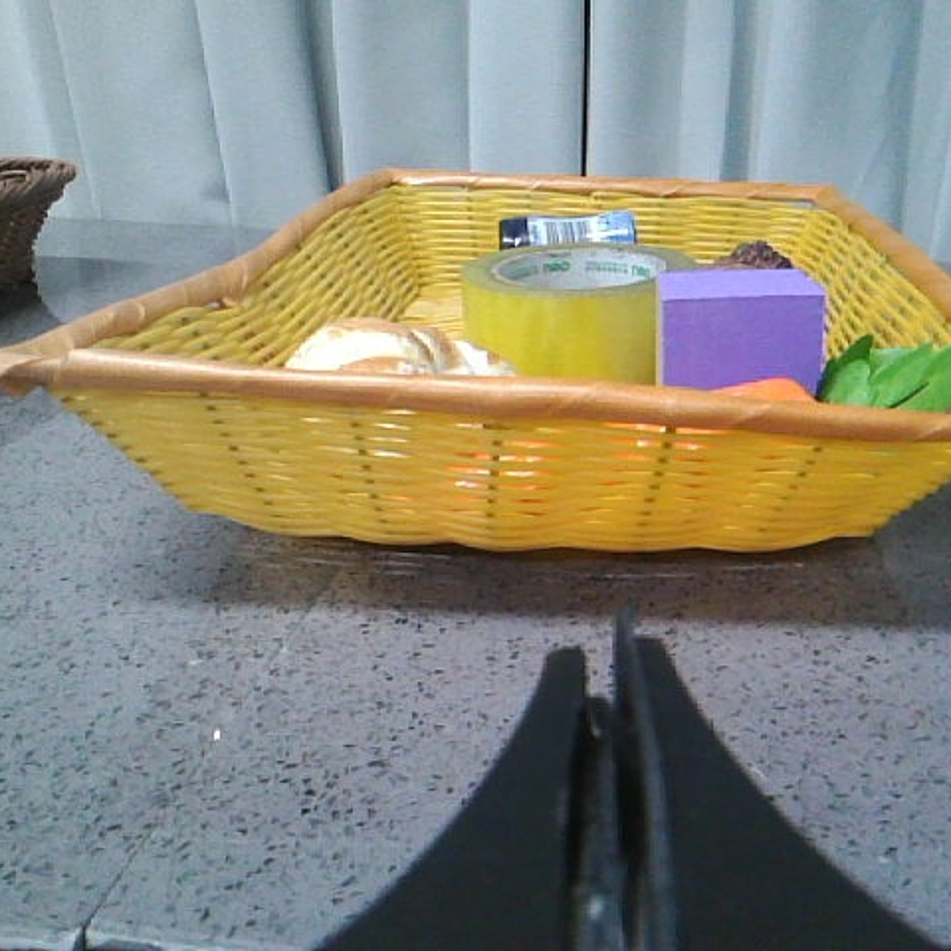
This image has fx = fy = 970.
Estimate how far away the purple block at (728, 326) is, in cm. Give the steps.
Physical size ≈ 6.0 cm
Edge pixels: (661, 324), (827, 330)
Size in pixels = √((827 - 661)² + (330 - 324)²) = 166 px
Distance = focal length · physical size / size in pixels = 970 · 6.0 / 166 = 35.1 cm
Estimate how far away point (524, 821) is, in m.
0.077
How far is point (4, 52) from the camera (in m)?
0.748
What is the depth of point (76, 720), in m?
0.247
